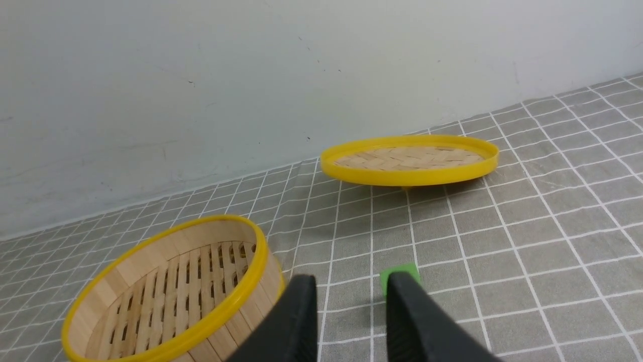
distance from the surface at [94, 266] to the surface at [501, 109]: 67.2 cm
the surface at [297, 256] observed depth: 54.9 cm
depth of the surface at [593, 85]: 67.1 cm
